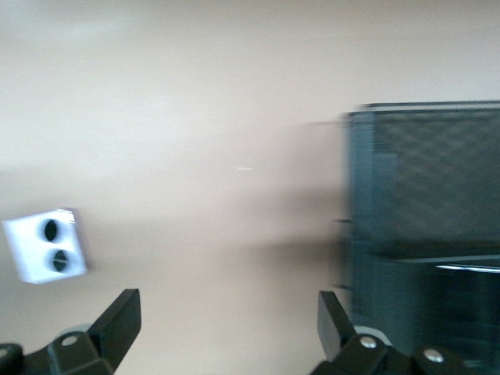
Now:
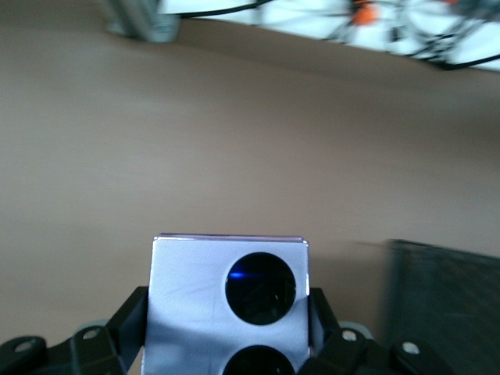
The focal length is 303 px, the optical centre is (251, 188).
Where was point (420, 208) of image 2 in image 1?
[364, 76]
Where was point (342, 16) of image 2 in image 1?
out of view
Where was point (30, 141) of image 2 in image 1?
out of view
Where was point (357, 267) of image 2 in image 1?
[310, 147]
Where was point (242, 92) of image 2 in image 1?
out of view
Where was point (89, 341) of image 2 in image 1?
on the gripper
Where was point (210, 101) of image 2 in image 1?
[134, 16]
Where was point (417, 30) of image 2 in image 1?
out of view
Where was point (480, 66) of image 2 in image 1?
out of view
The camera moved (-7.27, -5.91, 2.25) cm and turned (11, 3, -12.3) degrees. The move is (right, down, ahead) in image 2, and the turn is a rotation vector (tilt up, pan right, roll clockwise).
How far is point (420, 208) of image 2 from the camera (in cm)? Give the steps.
In image 1: (364, 76)
Lens distortion: small
Without the rotation = (364, 76) rotated by (-11, -3, 12.3) degrees = (356, 162)
Shift in x = 356 - 420 = -64 px
Pixels from centre = 356 - 251 = 105 px
Depth = (focal length × move right - pixels from centre × move ahead) / shift = (303 × (-7.27) - 105 × 2.25) / (-64) = (-2202.81 - 236.25) / (-64) = -2439.06 / (-64) = 38.1 cm
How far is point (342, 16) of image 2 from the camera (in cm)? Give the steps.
In image 1: out of view, so can't triangulate
Estimated depth ≈ 38.9 cm
